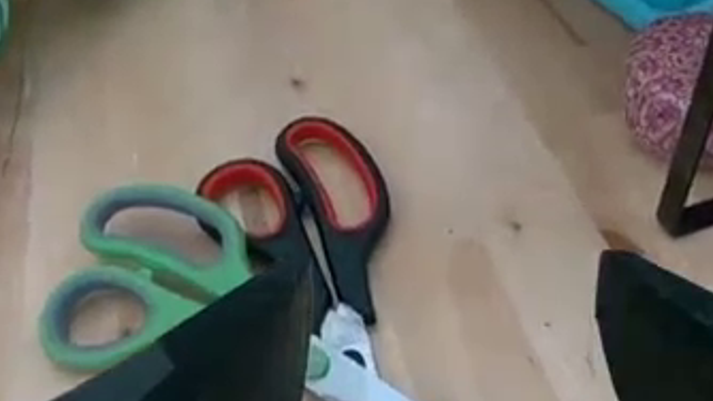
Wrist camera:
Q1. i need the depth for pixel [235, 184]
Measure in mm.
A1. ~294 millimetres

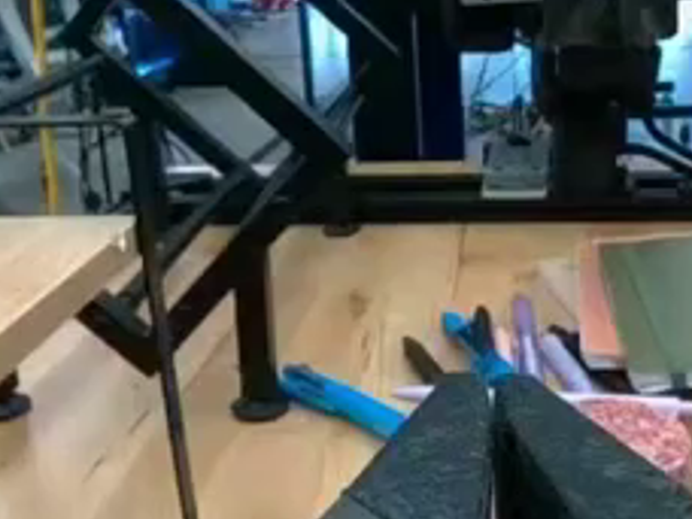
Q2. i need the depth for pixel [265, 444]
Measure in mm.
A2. ~455 millimetres

